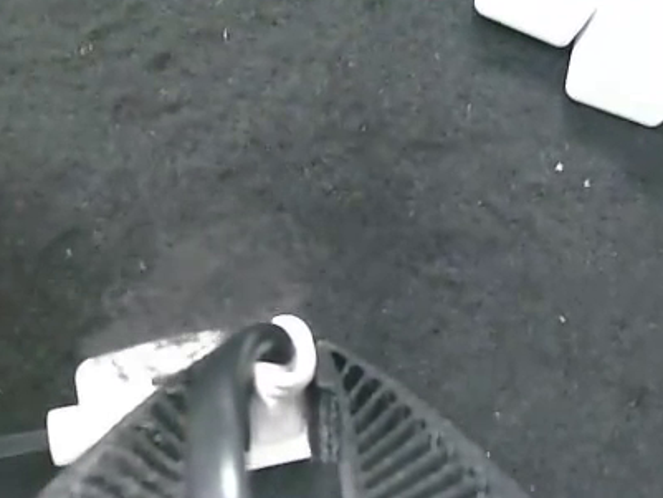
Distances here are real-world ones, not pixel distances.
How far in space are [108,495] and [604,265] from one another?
0.481 ft

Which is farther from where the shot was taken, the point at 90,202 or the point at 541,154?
the point at 541,154

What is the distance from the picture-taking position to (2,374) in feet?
0.55

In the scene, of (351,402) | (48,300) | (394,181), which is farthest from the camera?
(394,181)

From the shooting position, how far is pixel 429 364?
7.19 inches

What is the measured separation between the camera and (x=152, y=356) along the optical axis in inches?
6.32

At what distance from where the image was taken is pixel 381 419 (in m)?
0.11

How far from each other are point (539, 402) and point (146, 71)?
129 millimetres

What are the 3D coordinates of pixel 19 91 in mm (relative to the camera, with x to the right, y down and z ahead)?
(-77, -39, 187)

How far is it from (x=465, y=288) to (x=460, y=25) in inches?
2.98

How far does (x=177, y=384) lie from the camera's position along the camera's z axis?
117 mm

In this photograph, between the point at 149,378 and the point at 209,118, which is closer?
the point at 149,378

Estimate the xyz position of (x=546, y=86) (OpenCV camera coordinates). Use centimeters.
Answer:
(6.0, -4.5, 21.0)

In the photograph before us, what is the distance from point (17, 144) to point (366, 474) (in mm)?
128

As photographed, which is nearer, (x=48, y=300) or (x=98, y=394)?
(x=98, y=394)

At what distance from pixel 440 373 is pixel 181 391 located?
0.08 m

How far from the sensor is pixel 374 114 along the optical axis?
0.20 meters

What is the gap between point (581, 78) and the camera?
0.20m

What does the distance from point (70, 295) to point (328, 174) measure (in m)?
0.07

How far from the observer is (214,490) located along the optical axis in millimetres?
90

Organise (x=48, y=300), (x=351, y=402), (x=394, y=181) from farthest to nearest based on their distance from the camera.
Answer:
1. (x=394, y=181)
2. (x=48, y=300)
3. (x=351, y=402)

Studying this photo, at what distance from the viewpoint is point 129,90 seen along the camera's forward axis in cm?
19.1

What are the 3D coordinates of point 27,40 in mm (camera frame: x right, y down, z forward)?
(-76, -52, 191)
